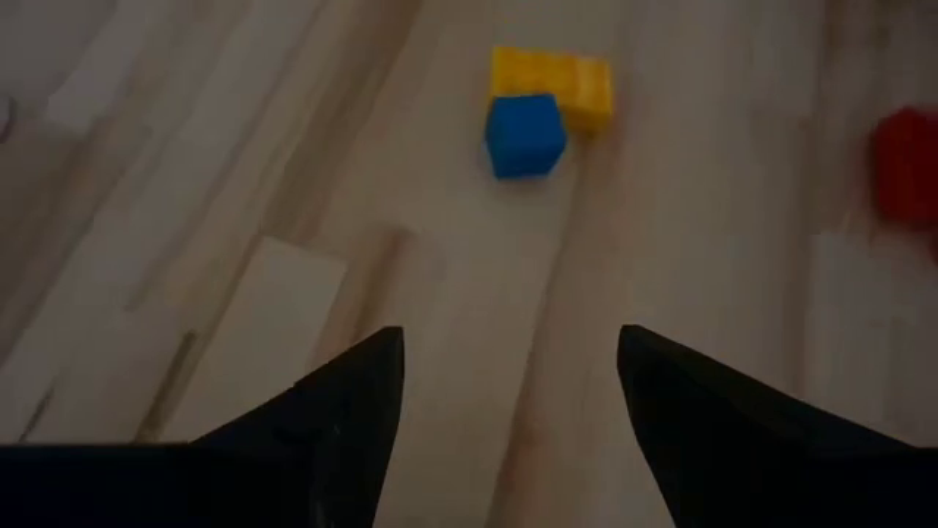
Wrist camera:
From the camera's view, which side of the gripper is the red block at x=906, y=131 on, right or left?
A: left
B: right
B
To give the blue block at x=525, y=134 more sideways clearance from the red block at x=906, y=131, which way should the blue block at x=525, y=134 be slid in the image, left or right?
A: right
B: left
B
